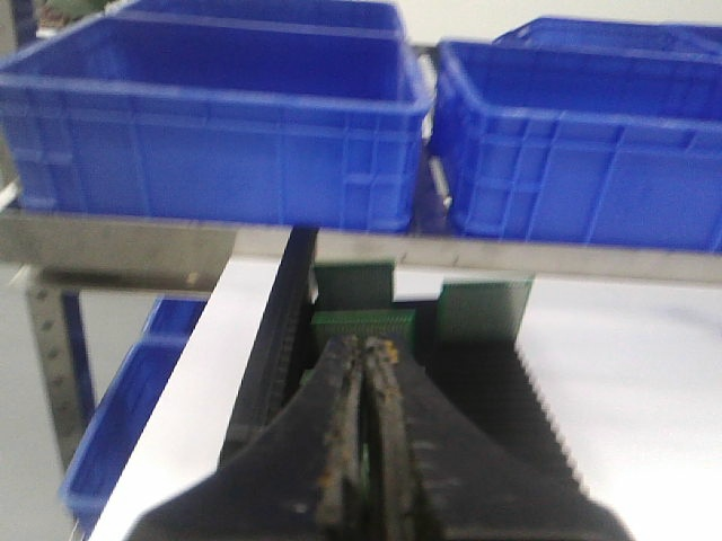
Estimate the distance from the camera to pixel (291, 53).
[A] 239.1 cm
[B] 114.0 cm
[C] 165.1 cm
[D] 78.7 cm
[D] 78.7 cm

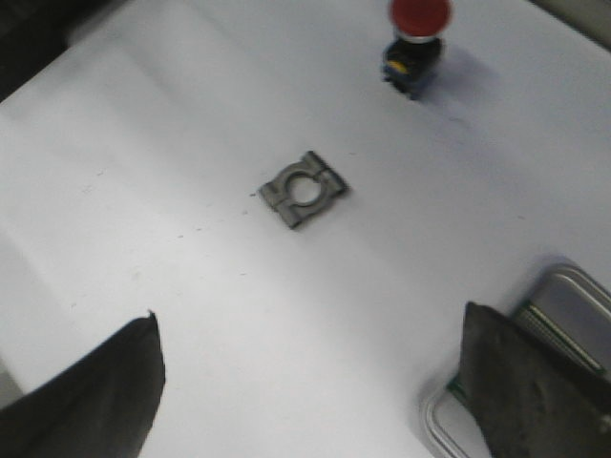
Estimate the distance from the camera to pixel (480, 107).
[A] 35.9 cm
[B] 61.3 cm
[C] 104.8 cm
[A] 35.9 cm

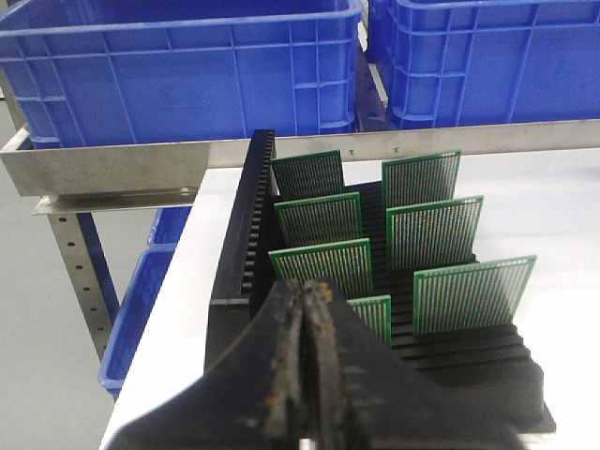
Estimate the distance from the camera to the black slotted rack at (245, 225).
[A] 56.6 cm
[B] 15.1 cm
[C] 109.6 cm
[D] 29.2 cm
[D] 29.2 cm

